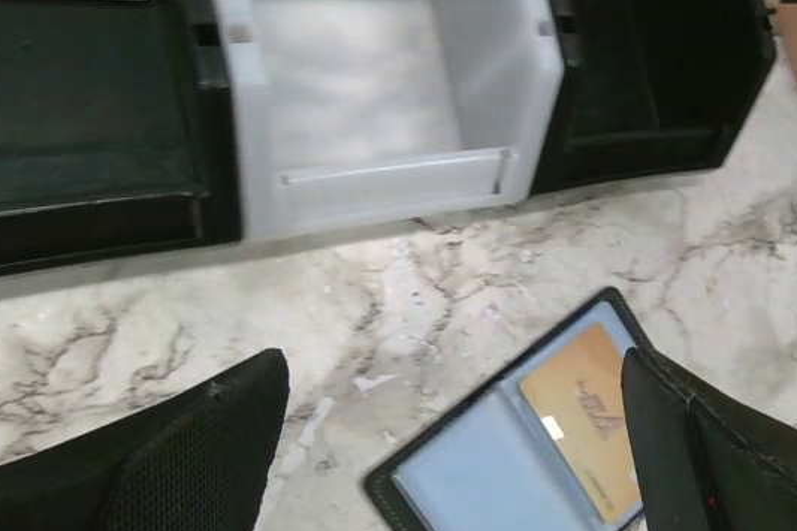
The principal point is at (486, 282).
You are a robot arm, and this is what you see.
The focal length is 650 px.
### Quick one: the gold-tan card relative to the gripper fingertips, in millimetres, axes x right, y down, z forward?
(56, 47, 165)

